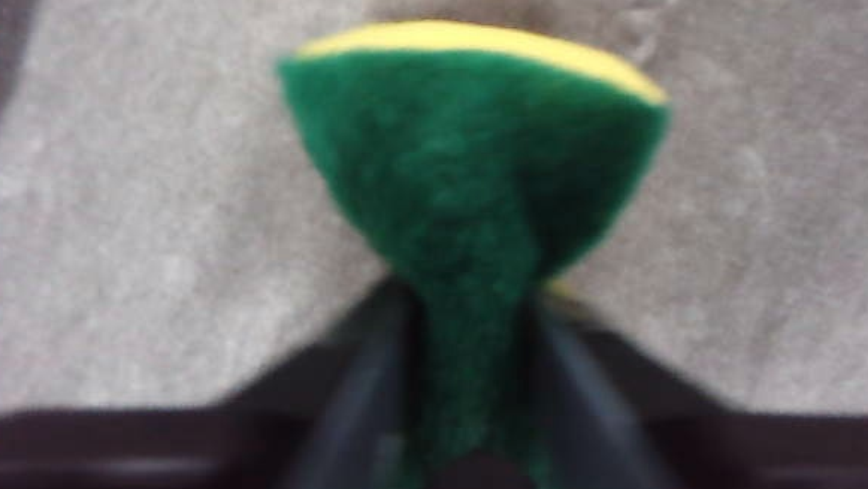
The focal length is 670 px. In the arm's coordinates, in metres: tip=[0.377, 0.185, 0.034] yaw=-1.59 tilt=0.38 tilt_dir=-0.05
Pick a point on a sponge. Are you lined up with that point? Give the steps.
Sponge: at (481, 151)
Spot straight below the gripper: (474, 312)
Offset right in the image ≈ 0.000 m
Offset up in the image ≈ 0.029 m
Image right, in the arm's axes = (cos(yaw), sin(yaw)) = (cos(-1.59), sin(-1.59)) = (-0.019, -1.000)
Image up, in the arm's axes = (-sin(yaw), cos(yaw)) = (1.000, -0.019)
Move = offset right × image right + offset up × image up = 0.000 × (-0.019, -1.000) + 0.029 × (1.000, -0.019) = (0.029, -0.001) m
Goal = tip + move = (0.377, 0.185) + (0.029, -0.001) = (0.406, 0.184) m
Distance to move = √(0.029² + (-0.001)²) = 0.029 m
Lined up (within 0.02 m)? 0.029 ≥ 0.02, so no
